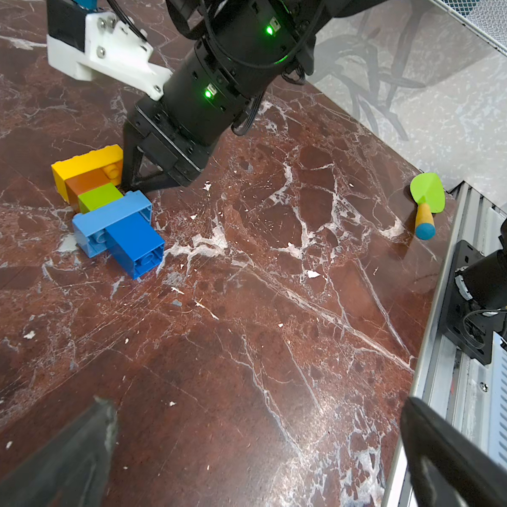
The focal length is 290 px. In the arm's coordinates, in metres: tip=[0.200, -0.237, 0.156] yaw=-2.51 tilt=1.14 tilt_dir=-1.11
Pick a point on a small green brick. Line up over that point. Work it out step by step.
Small green brick: pixel (102, 194)
Where the gripper would land: (189, 449)
Error right in the picture ~ -0.106 m
Error up in the picture ~ 0.175 m
Picture right, in the arm's axes = (cos(yaw), sin(yaw)) = (cos(-2.51), sin(-2.51)) = (-0.807, -0.590)
Picture up, in the arm's axes = (-sin(yaw), cos(yaw)) = (0.590, -0.807)
Move = error right * picture right + error up * picture up = -0.106 * (-0.807, -0.590) + 0.175 * (0.590, -0.807) = (0.189, -0.079) m
New position = tip + move = (0.200, -0.237) + (0.189, -0.079) = (0.389, -0.316) m
Length of the move = sqrt(0.189**2 + (-0.079)**2) = 0.205 m
Lined up already (within 0.02 m)? 0.205 >= 0.02, so no
